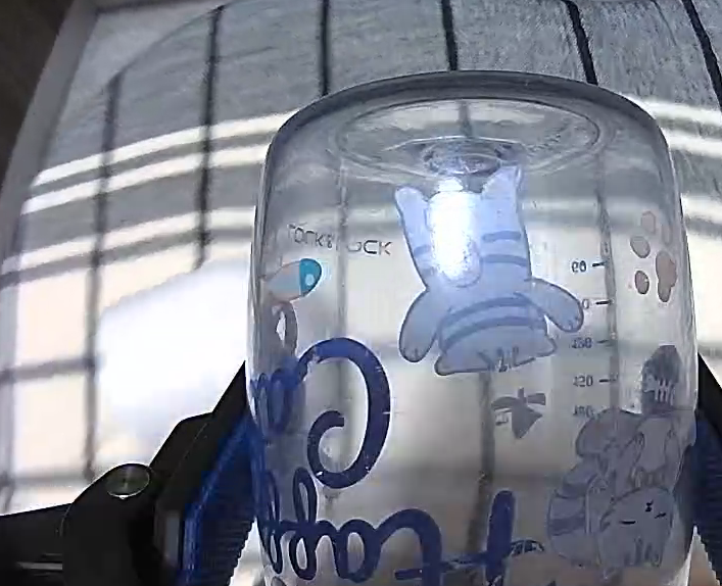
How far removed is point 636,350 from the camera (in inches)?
2.76

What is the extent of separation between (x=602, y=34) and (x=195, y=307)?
0.712 ft

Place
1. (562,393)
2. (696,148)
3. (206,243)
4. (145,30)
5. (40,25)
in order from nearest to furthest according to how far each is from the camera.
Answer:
(562,393) → (696,148) → (206,243) → (40,25) → (145,30)

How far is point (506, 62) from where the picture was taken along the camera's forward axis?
271mm

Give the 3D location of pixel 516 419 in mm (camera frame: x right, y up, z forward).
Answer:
(17, -14, 67)

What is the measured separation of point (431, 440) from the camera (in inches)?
2.75

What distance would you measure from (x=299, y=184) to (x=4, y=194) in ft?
3.28

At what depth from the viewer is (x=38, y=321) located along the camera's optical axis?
0.30 m

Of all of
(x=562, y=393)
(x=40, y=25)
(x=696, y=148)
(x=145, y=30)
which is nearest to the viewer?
(x=562, y=393)

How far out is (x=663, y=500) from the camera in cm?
7.4

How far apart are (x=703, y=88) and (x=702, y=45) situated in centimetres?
2.5

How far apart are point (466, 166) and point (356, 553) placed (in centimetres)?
4.9

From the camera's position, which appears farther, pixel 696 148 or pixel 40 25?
pixel 40 25

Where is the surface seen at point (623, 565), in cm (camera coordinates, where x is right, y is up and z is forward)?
(3.2, -3.7, 7.1)

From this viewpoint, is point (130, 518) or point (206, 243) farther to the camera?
point (206, 243)

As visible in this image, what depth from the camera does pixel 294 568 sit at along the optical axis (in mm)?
81

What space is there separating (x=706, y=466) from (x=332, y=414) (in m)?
0.06

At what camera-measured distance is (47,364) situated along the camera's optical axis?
11.57 inches

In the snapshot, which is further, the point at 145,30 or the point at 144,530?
the point at 145,30

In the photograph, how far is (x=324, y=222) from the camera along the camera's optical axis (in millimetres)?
81

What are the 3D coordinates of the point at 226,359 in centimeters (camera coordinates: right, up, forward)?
(-4.4, -2.3, 20.3)

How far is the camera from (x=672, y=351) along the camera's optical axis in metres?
0.07
